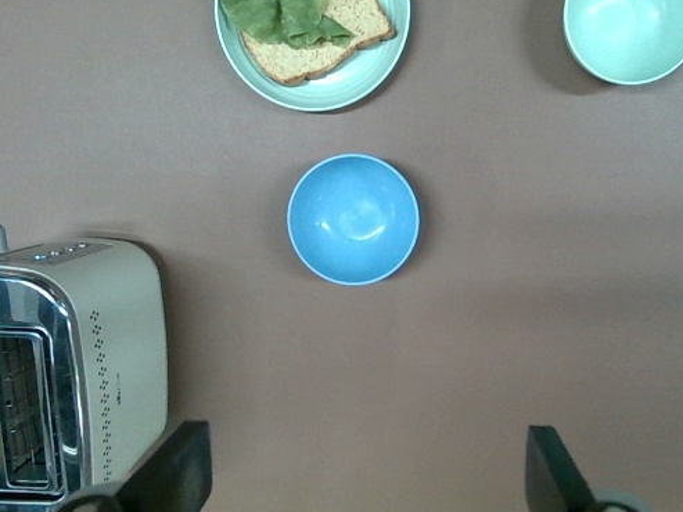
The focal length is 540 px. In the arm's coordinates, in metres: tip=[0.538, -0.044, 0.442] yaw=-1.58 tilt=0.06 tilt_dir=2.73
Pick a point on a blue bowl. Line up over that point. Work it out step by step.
Blue bowl: at (353, 215)
Spot straight below the gripper: (402, 258)
Gap right in the image ≈ -0.054 m
Gap up in the image ≈ 0.043 m
Image right, in the arm's axes = (cos(yaw), sin(yaw)) = (cos(-1.58), sin(-1.58)) = (-0.009, -1.000)
Image up, in the arm's axes = (-sin(yaw), cos(yaw)) = (1.000, -0.009)
Move = gap right × image right + gap up × image up = -0.054 × (-0.009, -1.000) + 0.043 × (1.000, -0.009) = (0.043, 0.054) m
New position = tip + move = (0.538, -0.044) + (0.043, 0.054) = (0.581, 0.010) m
Distance to move = √(0.043² + 0.054²) = 0.069 m
Lined up before moving (within 0.02 m)? 0.069 ≥ 0.02, so no
